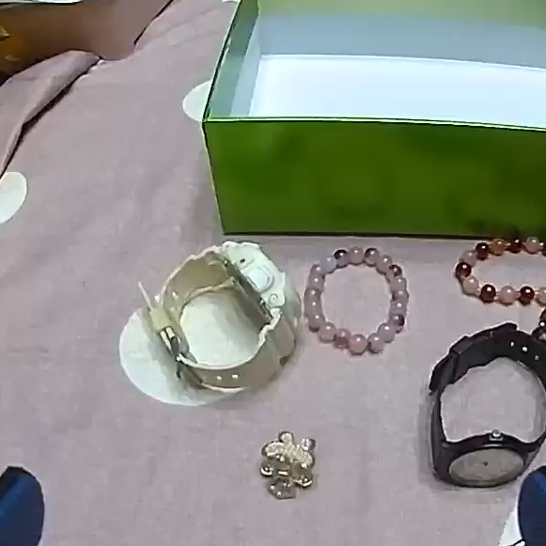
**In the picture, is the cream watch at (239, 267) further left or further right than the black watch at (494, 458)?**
left

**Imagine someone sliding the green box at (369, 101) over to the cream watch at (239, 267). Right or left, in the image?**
left

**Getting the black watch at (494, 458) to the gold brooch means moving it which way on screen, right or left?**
left

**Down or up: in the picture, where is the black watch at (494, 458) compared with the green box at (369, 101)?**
down

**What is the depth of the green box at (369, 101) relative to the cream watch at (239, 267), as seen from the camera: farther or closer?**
farther

